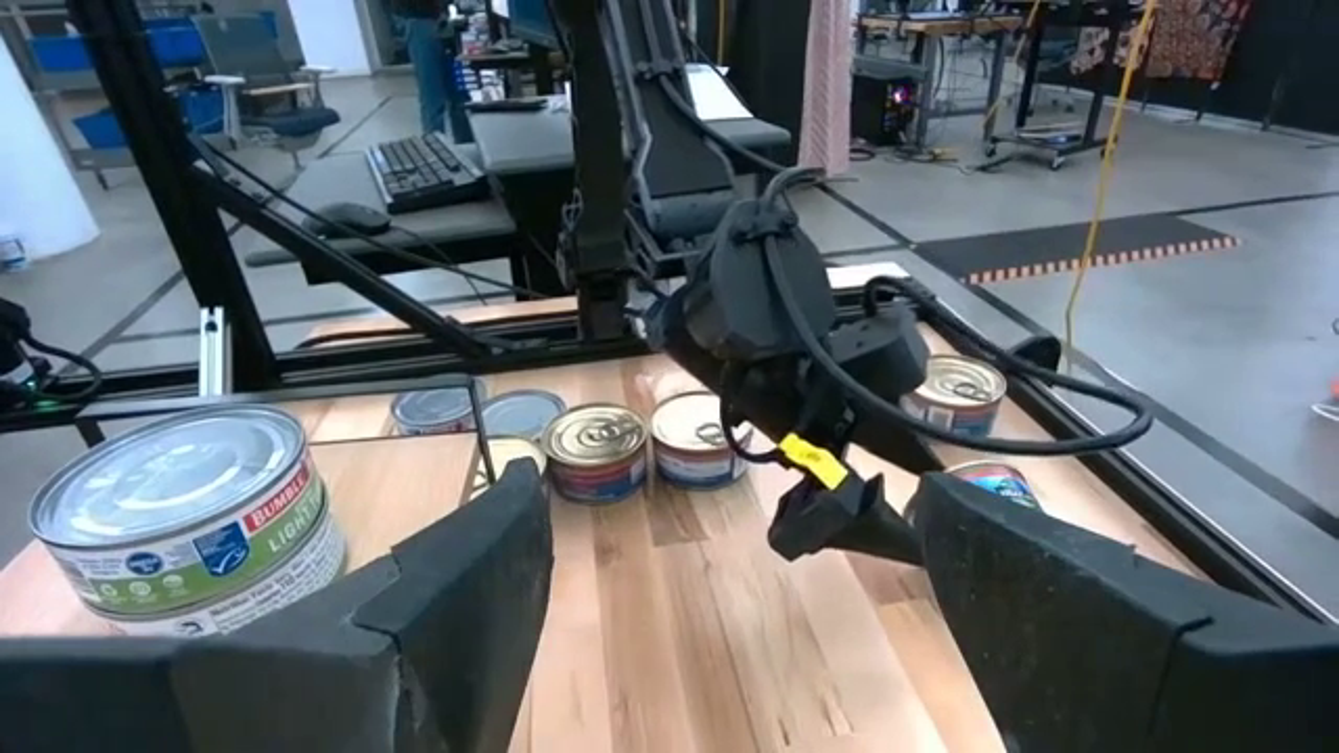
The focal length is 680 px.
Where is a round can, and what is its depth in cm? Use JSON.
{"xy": [593, 442], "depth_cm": 54.0}
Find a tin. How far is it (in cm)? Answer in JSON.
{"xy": [178, 513], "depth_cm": 22.9}
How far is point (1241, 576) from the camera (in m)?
0.431
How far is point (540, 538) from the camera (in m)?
0.102
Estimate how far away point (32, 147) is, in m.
3.398
